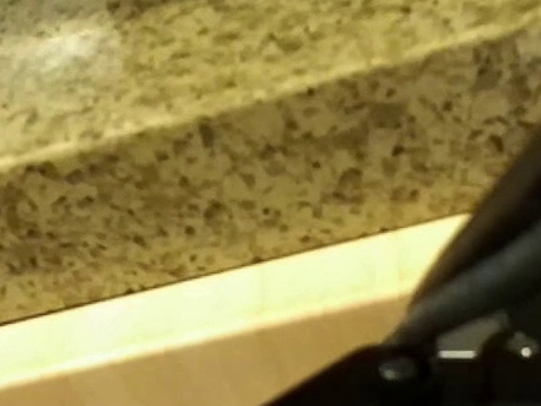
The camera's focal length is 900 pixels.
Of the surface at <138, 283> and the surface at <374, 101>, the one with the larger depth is the surface at <138, 283>.
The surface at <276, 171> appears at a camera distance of 17.8 cm.
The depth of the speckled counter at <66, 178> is 18.2 cm.
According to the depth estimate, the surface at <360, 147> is 17.3 cm from the camera.
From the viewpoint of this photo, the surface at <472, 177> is 17.6 cm away.
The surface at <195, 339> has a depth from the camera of 18.3 cm.
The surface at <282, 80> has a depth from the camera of 16.7 cm.
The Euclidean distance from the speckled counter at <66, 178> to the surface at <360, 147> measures 5.8 cm.
